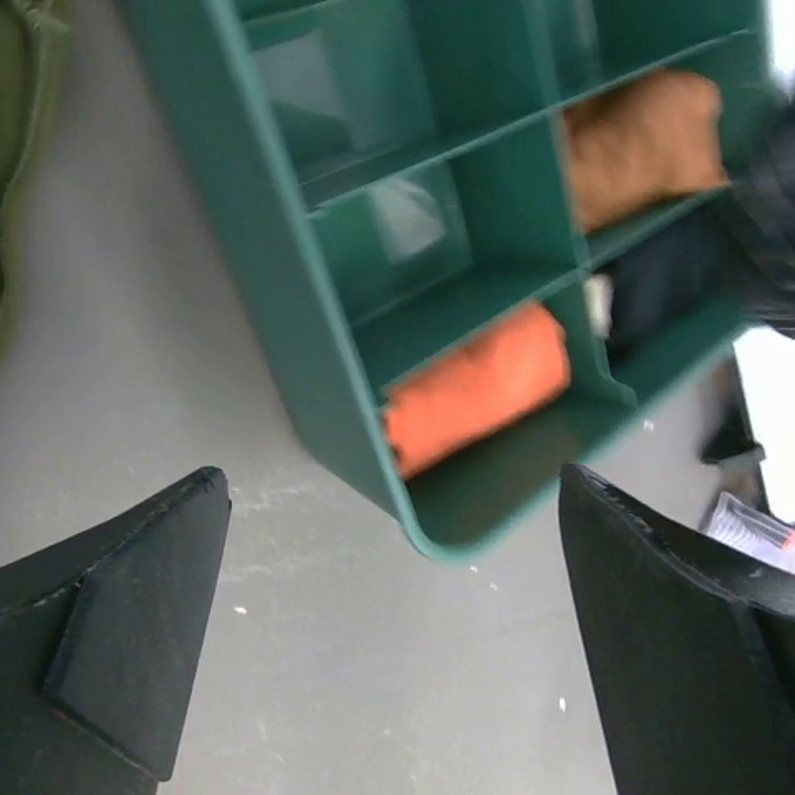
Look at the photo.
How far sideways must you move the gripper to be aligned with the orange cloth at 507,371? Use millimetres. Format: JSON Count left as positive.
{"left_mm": -43}
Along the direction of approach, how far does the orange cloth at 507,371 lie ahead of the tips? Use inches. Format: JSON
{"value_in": 3}
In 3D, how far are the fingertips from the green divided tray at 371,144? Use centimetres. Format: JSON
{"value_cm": 16}
